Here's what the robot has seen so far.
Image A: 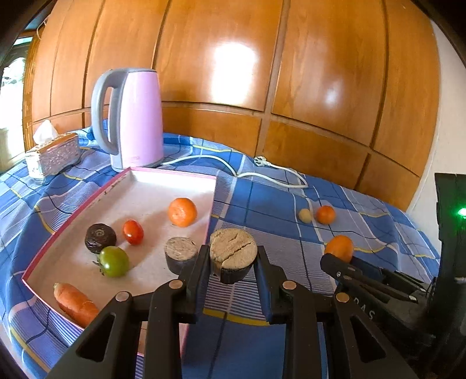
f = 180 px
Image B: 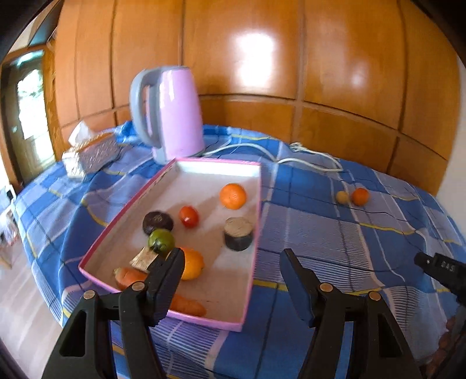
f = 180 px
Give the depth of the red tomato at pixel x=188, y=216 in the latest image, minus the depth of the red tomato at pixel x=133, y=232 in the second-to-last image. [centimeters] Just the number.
4.2
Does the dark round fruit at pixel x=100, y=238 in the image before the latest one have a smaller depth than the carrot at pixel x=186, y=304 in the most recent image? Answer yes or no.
No
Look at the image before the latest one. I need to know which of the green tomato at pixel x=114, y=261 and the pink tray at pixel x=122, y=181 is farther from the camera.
pink tray
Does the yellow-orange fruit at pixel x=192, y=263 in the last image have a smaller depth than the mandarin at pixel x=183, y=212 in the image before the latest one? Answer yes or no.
Yes
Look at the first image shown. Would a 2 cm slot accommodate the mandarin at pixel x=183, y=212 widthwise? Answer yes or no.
No
